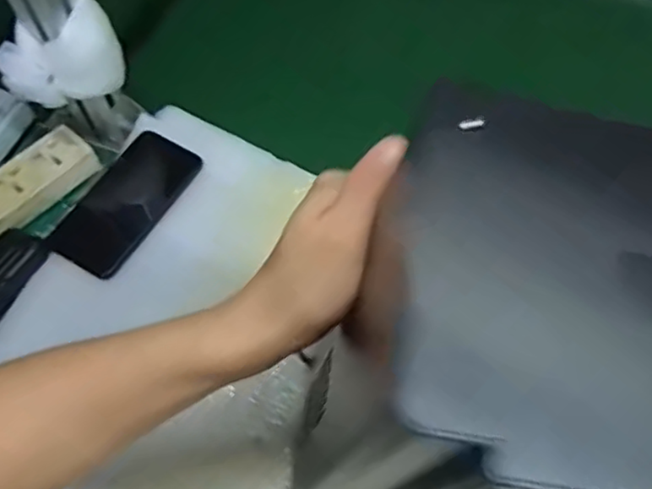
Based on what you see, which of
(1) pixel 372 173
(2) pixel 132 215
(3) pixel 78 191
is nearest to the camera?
(1) pixel 372 173

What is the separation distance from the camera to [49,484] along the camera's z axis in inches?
13.88

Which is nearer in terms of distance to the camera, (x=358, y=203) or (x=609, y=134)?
(x=609, y=134)

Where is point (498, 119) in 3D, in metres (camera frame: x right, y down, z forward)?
(0.062, -0.044, 0.236)

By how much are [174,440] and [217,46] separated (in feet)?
1.66

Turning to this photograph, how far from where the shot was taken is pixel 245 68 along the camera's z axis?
88.6cm

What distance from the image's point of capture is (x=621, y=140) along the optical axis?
234mm

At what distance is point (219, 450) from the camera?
0.56m

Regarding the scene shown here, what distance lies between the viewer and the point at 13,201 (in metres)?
0.66

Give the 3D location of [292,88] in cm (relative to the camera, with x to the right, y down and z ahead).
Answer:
(-4.5, -21.4, 91.8)

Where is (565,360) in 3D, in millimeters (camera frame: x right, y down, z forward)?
(90, 43, 243)

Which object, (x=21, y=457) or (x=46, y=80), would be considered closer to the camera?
(x=21, y=457)

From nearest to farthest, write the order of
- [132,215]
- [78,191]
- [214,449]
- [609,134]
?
[609,134]
[214,449]
[78,191]
[132,215]

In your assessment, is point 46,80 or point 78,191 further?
point 78,191

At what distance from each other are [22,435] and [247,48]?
646 mm

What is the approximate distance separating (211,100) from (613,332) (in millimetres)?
729

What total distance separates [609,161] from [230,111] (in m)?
0.71

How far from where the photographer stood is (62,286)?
629mm

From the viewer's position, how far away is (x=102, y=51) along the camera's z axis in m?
0.60

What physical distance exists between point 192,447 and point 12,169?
332mm

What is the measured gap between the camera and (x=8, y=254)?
636 millimetres

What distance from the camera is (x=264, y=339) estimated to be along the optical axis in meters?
0.32

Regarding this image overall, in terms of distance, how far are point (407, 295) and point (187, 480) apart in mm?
379
